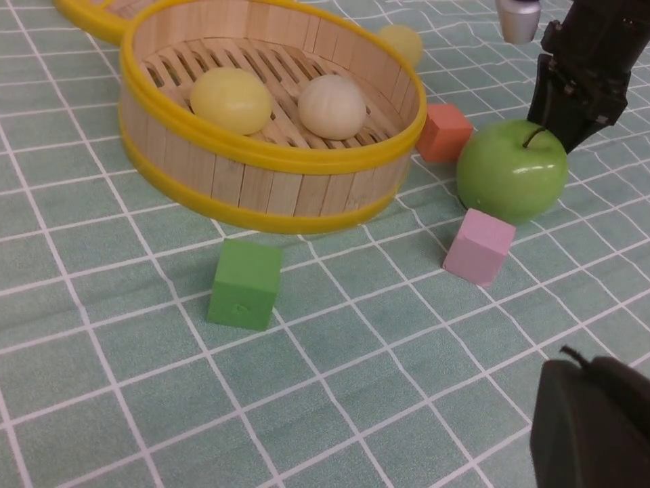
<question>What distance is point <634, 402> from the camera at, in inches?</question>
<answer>3.8 in</answer>
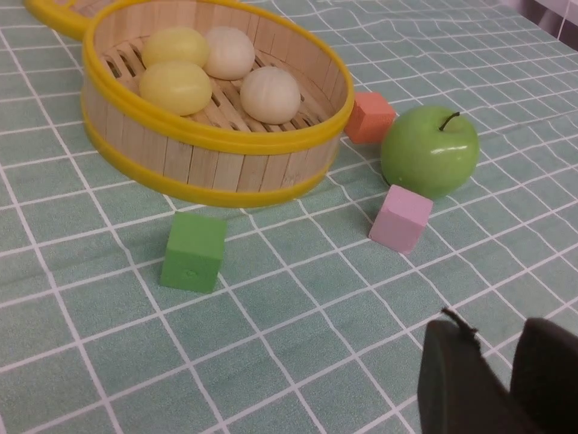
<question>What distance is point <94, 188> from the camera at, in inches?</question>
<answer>15.2 in</answer>
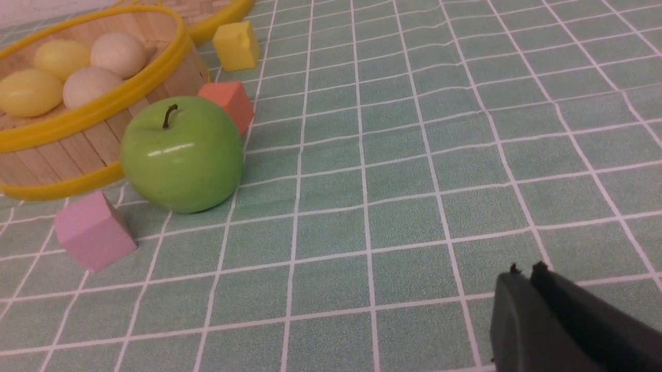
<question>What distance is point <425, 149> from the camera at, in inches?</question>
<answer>13.5 in</answer>
